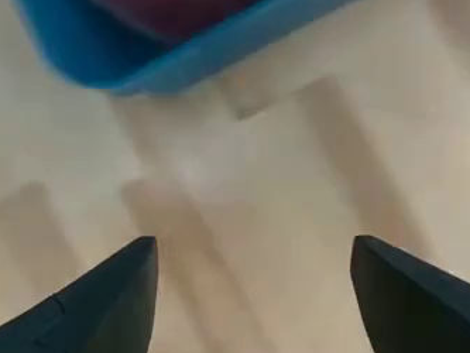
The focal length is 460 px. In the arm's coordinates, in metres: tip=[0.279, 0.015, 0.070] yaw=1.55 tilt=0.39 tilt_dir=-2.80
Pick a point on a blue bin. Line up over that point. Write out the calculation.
Blue bin: at (115, 60)
Spot straight below the gripper: (275, 231)
Error right in the picture ~ -0.062 m
Error up in the picture ~ 0.068 m
Picture right, in the arm's axes = (cos(yaw), sin(yaw)) = (cos(1.55), sin(1.55)) = (0.021, 1.000)
Picture up, in the arm's axes = (-sin(yaw), cos(yaw)) = (-1.000, 0.021)
Move = error right * picture right + error up * picture up = -0.062 * (0.021, 1.000) + 0.068 * (-1.000, 0.021) = (-0.069, -0.061) m
New position = tip + move = (0.279, 0.015) + (-0.069, -0.061) = (0.210, -0.046) m
Length of the move = sqrt((-0.069)**2 + (-0.061)**2) = 0.092 m
Lined up to begin with (within 0.02 m)? 0.092 >= 0.02, so no
